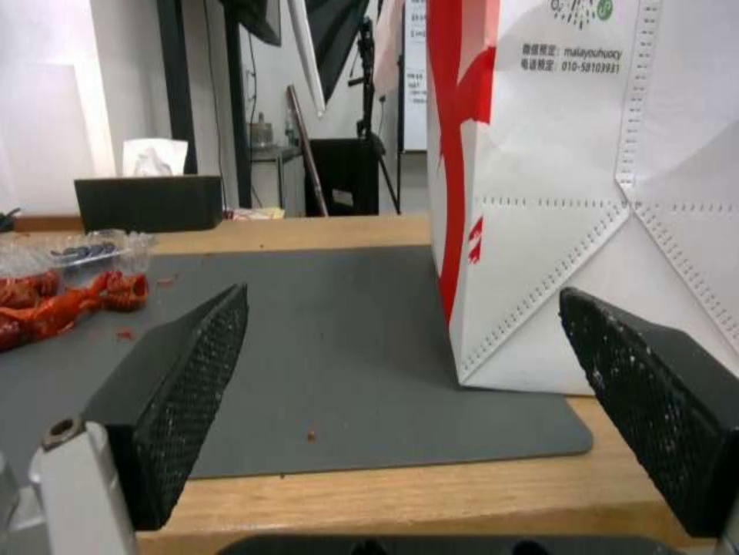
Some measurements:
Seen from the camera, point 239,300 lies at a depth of 115 mm.
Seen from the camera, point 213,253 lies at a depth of 563 mm.
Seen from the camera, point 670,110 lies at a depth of 208 mm.
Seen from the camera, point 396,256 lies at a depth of 540 mm.
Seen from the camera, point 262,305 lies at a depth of 390 mm.
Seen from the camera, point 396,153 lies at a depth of 2525 mm.
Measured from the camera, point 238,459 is 205 mm away.
